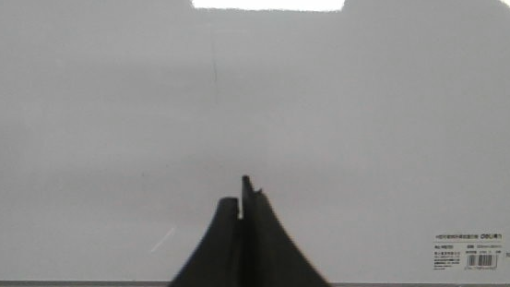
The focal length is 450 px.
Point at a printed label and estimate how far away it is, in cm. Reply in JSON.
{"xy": [481, 250], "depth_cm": 33.5}
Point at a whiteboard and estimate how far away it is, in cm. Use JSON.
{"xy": [84, 127], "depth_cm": 30.7}
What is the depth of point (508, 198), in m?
0.33
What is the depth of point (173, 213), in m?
0.32
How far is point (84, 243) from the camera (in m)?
0.32
